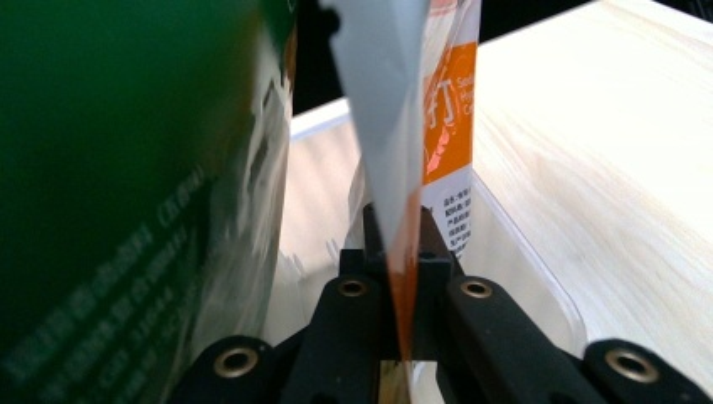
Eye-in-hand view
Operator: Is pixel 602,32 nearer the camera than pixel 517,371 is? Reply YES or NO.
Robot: NO
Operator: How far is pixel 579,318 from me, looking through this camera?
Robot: 17.7 centimetres
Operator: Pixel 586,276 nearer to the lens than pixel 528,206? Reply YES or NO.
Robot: YES
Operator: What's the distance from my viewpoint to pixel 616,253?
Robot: 19.3 centimetres
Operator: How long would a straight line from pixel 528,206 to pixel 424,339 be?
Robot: 17.8 centimetres
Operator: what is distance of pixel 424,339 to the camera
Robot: 7.7 centimetres
